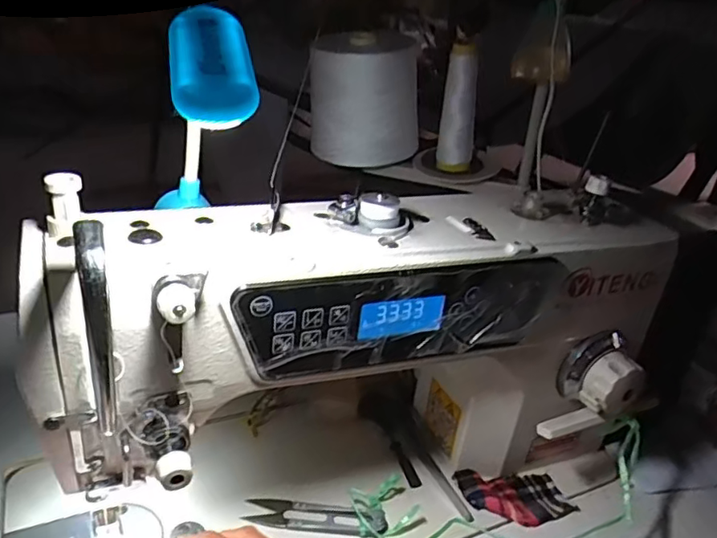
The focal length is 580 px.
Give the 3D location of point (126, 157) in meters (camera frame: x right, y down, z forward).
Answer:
(-0.862, -0.413, 2.153)

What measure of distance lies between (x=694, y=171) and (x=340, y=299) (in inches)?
62.16

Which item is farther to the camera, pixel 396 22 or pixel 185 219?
pixel 396 22

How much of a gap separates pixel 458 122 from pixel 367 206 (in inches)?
17.08

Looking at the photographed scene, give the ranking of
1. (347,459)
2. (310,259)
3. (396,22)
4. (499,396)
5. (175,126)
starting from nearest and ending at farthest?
(310,259) → (499,396) → (347,459) → (175,126) → (396,22)

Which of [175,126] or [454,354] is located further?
[175,126]

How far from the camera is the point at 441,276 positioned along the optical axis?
34.1cm

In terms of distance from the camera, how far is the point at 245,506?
42.4 cm

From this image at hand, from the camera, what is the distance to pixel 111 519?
1.252ft

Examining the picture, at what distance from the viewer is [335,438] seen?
0.48 metres

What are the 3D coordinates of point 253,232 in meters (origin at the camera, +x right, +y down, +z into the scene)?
(-0.059, -0.020, 0.325)

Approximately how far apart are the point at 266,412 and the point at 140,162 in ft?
6.15

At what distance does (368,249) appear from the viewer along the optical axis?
1.095ft

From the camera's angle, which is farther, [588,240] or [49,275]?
[588,240]

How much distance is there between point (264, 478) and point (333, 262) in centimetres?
22.7

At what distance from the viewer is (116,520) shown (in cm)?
38.4

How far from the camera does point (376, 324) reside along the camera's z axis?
13.45 inches

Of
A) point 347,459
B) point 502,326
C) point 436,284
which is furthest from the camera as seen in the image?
point 347,459

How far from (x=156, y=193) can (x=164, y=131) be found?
0.25m

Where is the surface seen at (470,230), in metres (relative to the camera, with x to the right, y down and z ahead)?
(0.071, -0.025, 0.367)

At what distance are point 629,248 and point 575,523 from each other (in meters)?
0.21

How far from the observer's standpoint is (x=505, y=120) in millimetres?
1102

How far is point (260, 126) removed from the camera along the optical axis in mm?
1599
